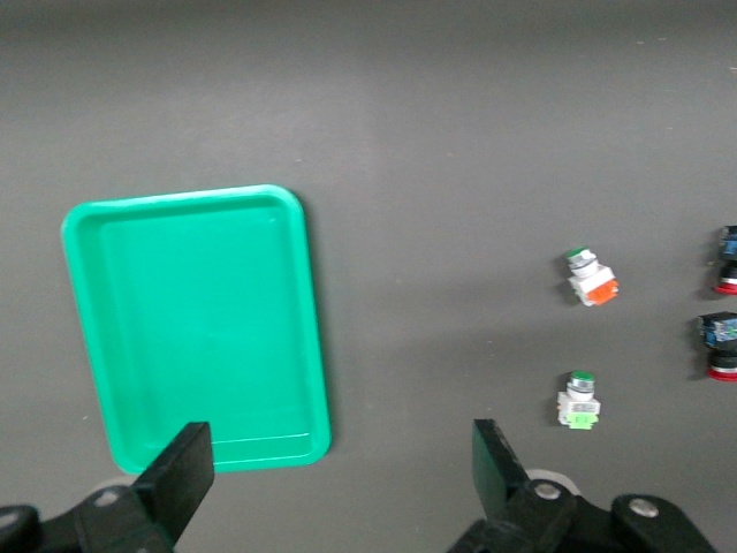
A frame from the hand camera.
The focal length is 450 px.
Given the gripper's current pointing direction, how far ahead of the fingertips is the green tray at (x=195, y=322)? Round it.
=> Roughly 36cm
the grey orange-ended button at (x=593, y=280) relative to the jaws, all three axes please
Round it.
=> 26cm to the right / 3cm up / 33cm forward
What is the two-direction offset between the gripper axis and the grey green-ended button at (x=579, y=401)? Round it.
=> 25cm to the right / 11cm down
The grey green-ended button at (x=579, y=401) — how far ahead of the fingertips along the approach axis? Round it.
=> Roughly 35cm
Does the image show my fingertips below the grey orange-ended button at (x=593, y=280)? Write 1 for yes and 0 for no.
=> 1
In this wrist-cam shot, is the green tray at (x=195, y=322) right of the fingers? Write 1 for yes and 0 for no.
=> 0
